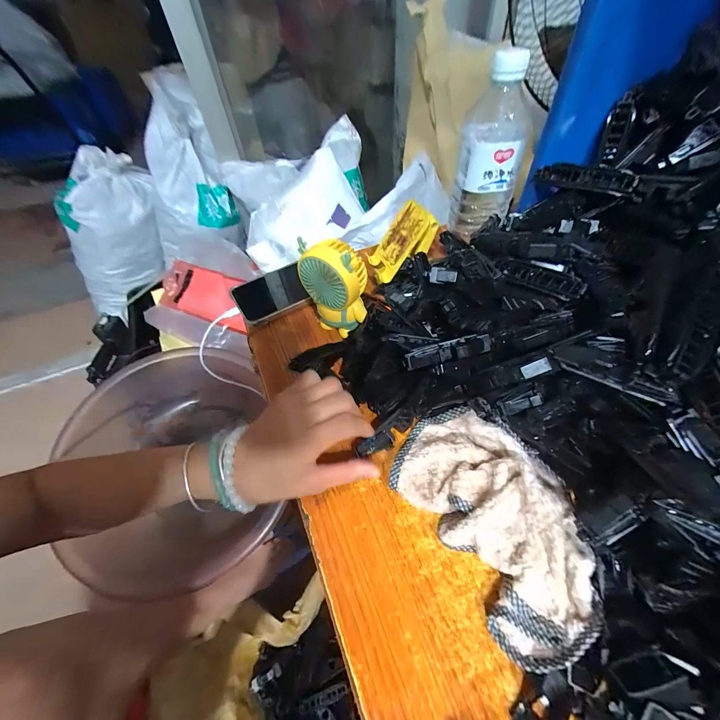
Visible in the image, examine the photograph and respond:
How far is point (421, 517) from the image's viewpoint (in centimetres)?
25.1

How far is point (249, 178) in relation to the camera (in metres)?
0.937

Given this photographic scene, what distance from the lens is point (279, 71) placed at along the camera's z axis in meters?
1.646

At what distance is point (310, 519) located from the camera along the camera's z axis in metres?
0.254

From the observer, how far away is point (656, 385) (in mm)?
199

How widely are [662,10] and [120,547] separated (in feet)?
2.864

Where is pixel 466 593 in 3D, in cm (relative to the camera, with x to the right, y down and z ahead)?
(7.3, 16.1, 22.1)

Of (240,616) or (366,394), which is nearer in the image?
(366,394)

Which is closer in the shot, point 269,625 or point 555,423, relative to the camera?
point 555,423

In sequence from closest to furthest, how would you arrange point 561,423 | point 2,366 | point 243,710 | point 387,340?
point 561,423
point 387,340
point 243,710
point 2,366

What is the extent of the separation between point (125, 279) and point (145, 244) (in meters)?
0.142

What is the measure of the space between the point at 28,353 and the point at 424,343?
69.23 inches

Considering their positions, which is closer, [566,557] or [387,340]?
[566,557]

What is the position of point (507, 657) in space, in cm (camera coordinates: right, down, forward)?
(9.1, 18.4, 19.8)

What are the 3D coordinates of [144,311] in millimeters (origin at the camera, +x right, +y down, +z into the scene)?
(-579, -129, 860)

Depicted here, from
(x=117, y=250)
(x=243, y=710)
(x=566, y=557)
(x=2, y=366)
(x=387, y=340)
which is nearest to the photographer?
(x=566, y=557)

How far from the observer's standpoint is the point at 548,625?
19.9cm

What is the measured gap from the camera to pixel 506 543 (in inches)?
8.66

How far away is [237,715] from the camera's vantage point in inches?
17.49

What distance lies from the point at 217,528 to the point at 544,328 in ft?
1.933

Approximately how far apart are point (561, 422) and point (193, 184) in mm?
1070

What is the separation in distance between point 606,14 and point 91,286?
1.389 m

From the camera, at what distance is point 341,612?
21.8 cm
